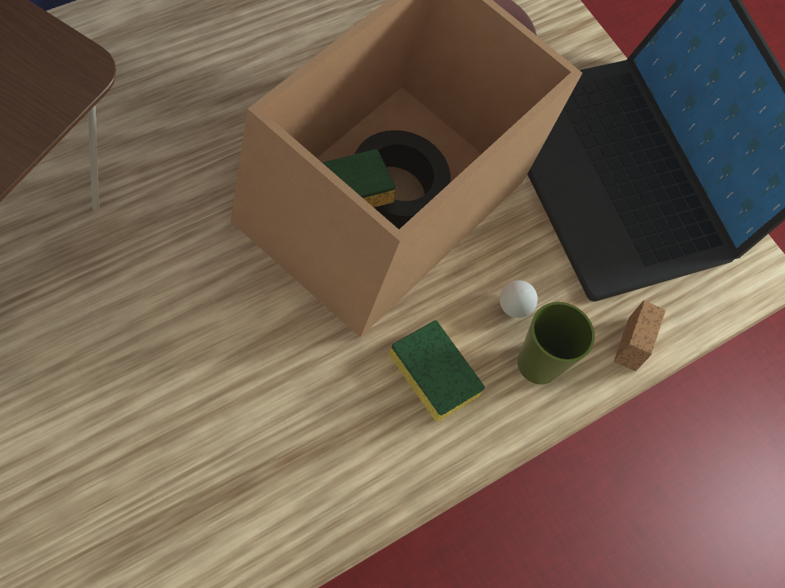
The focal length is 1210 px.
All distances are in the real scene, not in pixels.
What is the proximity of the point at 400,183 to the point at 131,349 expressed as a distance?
37.6 cm

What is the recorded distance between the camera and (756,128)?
1.404m

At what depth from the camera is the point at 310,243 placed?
4.152 ft

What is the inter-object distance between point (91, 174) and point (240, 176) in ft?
0.513

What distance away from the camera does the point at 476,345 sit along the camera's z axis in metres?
1.353

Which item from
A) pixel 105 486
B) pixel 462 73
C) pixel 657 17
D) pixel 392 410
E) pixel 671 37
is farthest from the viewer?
pixel 657 17

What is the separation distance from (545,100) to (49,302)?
56.3 centimetres

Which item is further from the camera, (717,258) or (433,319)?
(717,258)

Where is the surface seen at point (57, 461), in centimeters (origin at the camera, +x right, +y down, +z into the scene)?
(-33.4, 16.7, 120.3)

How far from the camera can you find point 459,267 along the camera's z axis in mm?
1395

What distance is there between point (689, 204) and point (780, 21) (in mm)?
1267

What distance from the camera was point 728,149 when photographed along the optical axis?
1446mm

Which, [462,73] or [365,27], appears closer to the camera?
[365,27]

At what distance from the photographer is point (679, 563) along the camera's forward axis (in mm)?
1968

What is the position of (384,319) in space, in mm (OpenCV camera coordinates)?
(-9, 29, 1345)

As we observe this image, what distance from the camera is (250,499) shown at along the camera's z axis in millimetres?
1224

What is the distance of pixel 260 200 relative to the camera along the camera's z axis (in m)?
1.279
